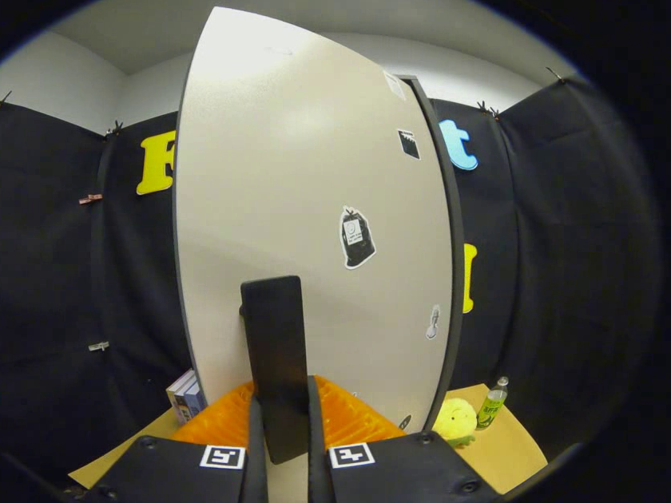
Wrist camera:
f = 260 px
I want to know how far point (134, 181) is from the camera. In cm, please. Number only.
77.0
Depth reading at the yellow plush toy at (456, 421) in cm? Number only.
44.4
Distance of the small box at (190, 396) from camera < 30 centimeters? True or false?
false
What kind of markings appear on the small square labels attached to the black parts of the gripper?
Black-and-white fiducial-style patterns
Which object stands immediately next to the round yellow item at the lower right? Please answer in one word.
Bottle
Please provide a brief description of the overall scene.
A large off-white panel with dark edges and several stickers stands in front of the camera, with the gripper's orange fingers and a black bar-shaped object before it. Black curtains hang behind it, bearing bright yellow and blue letters. Tan surfaces on both sides hold a few items, including a bottle and a round yellow object at the right.
